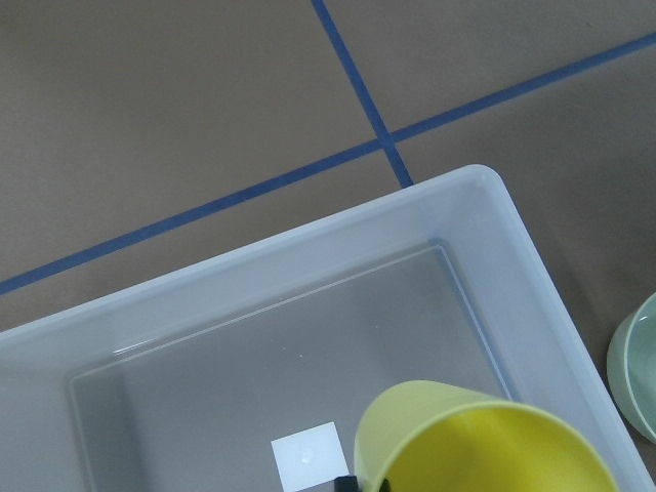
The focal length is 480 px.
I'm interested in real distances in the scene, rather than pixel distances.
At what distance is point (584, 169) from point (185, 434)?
1.175 ft

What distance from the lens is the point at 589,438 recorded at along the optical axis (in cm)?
26.2

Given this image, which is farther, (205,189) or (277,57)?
(277,57)

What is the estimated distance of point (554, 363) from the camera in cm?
27.2

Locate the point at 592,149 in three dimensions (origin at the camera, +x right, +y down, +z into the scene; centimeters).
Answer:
(21.0, -7.9, 37.8)

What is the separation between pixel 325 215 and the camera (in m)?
0.37

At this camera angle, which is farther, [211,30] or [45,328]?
[211,30]

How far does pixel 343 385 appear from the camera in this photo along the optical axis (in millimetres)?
334

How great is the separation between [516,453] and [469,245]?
15.2 cm

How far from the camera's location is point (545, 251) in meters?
0.36

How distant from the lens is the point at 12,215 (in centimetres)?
37.7

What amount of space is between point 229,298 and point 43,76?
0.27 m

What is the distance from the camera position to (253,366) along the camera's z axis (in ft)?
1.11

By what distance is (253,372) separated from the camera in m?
0.34

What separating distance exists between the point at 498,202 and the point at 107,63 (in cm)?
34.7

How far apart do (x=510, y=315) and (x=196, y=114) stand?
288 millimetres

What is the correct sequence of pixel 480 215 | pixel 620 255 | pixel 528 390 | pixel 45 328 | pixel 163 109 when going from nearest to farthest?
pixel 45 328, pixel 480 215, pixel 528 390, pixel 620 255, pixel 163 109

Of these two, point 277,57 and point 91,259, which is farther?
point 277,57

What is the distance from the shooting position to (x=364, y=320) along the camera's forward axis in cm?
34.6

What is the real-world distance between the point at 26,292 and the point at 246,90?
9.20 inches

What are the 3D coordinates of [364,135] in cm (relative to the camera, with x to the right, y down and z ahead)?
(2.9, -9.1, 38.6)

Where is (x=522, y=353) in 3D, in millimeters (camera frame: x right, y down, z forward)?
(127, 68, 313)

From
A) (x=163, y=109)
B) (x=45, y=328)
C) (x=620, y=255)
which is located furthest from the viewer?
(x=163, y=109)
